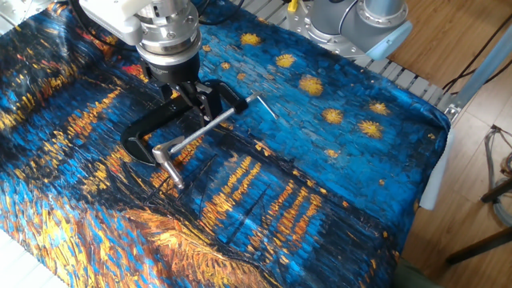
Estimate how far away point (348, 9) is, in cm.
89.1
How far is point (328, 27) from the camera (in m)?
0.969
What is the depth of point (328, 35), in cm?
99.1
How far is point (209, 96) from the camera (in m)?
0.540
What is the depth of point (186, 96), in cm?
56.3
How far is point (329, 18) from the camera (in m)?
0.937
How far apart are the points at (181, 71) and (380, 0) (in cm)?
49.4
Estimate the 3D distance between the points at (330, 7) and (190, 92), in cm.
52.7
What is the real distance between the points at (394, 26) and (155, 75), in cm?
57.0
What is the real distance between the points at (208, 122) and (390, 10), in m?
0.478
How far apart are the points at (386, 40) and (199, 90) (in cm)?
51.1
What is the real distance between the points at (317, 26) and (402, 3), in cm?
25.7
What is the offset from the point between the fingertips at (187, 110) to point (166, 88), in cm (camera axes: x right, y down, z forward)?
-3.4, -3.6, -0.8
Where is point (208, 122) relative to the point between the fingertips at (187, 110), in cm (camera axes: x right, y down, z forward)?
4.1, 2.3, -3.5
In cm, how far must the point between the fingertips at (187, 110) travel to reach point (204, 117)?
5.9
